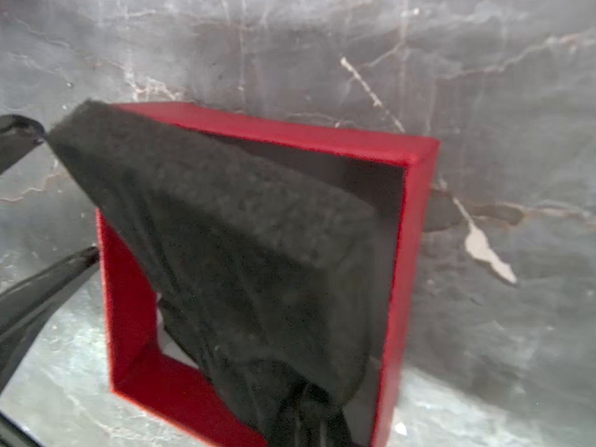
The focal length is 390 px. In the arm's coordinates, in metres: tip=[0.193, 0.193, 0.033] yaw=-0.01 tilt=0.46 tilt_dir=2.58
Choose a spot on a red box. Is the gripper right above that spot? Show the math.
Red box: at (153, 381)
Going straight down, the gripper lands at: (344, 349)
Offset right in the image ≈ -0.053 m
Offset up in the image ≈ -0.009 m
Image right, in the arm's axes = (cos(yaw), sin(yaw)) = (cos(-0.01), sin(-0.01)) = (1.000, -0.010)
Image up, in the arm's axes = (-sin(yaw), cos(yaw)) = (0.010, 1.000)
Move = offset right · image right + offset up · image up = -0.053 · (1.000, -0.010) + (-0.009) · (0.010, 1.000) = (-0.053, -0.008) m
Goal = tip + move = (0.193, 0.193) + (-0.053, -0.008) = (0.140, 0.185) m
Length of the move = √((-0.053)² + (-0.008)²) = 0.054 m
Lined up (within 0.02 m)? 0.054 ≥ 0.02, so no
